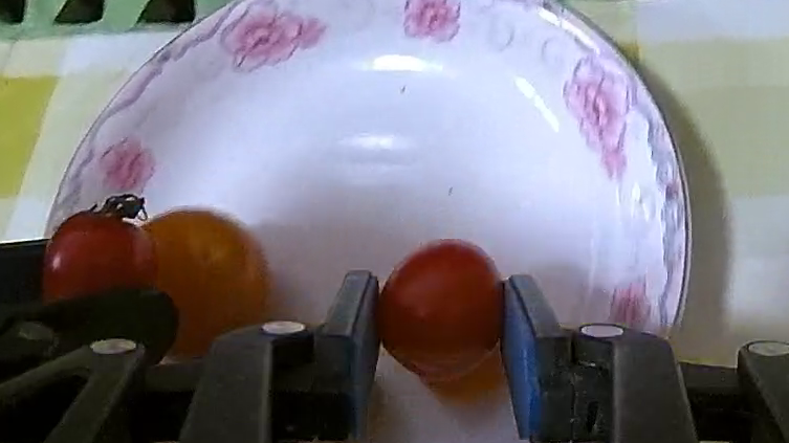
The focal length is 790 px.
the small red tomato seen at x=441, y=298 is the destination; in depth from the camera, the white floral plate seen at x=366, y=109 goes closer
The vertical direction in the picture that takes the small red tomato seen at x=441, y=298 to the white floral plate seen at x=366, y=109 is up.
